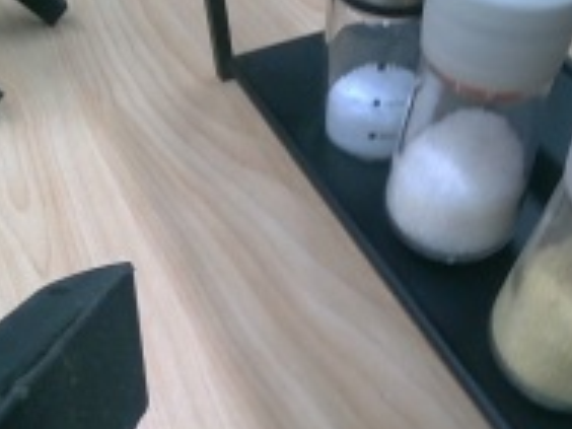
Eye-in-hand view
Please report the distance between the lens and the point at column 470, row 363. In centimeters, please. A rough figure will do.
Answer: 27 centimeters
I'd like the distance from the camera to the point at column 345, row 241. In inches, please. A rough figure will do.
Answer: 13 inches
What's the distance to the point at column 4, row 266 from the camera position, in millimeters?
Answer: 335 millimeters
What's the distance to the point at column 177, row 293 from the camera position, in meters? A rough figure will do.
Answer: 0.32 meters
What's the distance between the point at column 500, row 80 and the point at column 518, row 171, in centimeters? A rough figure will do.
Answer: 6 centimeters
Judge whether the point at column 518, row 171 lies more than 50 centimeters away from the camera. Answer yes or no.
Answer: no
